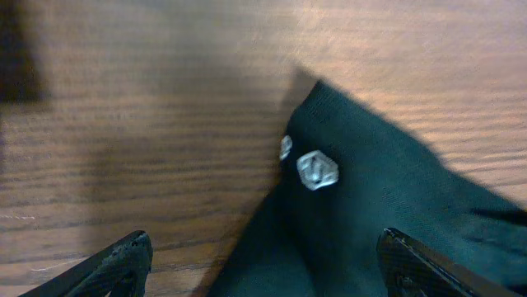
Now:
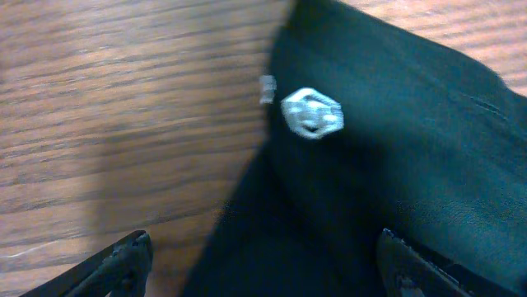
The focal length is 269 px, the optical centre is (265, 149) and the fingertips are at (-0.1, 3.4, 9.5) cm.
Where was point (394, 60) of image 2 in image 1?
[376, 137]
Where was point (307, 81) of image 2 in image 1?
[316, 146]
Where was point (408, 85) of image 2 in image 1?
[383, 156]
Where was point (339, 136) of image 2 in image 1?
[334, 188]
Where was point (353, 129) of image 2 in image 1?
[345, 184]
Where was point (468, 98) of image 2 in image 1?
[419, 169]
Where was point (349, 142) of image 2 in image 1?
[341, 194]
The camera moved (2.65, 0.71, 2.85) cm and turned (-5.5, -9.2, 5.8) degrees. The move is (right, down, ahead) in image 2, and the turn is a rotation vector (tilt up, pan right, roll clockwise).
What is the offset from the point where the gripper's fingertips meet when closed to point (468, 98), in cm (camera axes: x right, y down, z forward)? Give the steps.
In image 1: (419, 169)
Lens distortion: small
Corrected for the turn = (419, 169) rotated by (5.5, 9.2, -5.8) degrees = (483, 124)
Disparity in y = 124 - 98 = 26 px
Pixels from centre = 124 - 149 = -25 px
Depth = (focal length · move down - pixels from centre · move ahead) / disparity = (269 · 0.71 - (-25) · 2.85) / 26 = (190.99 - (-71.25)) / 26 = 262.24 / 26 = 10.1 cm
Right of the camera = (x - centre x) · depth / focal length = (468 - 265) · 10.1 / 269 = 7.6 cm
Down from the camera = (y - centre y) · depth / focal length = (98 - 149) · 10.1 / 269 = -1.9 cm
From the fingertips = (right, down, depth) - fingertips = (7.6, -1.9, 10.1) - (-0.1, 3.4, 9.5) = (7.7, -5.3, 0.6) cm
If I closed now, would that point be between the fingertips? no
